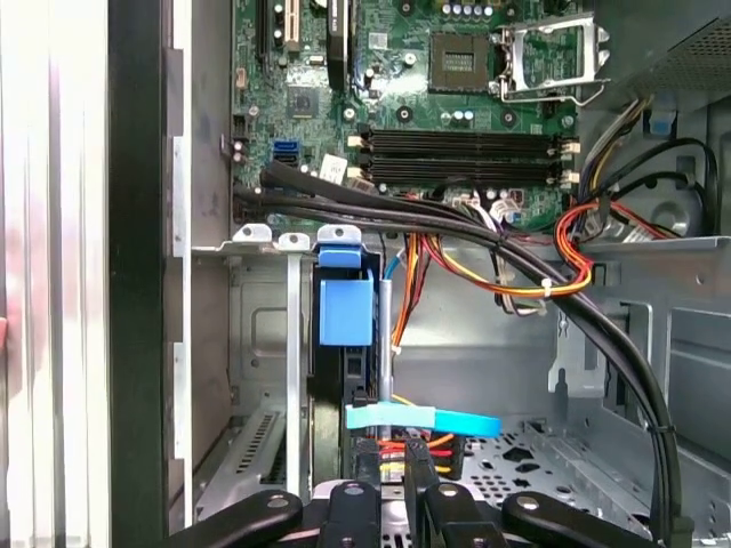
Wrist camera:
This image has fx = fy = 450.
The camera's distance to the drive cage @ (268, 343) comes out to 0.332 m.
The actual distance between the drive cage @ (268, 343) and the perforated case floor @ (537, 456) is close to 0.200 m.
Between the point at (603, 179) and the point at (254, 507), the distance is 0.323 m.
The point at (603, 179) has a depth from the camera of 0.325 m.
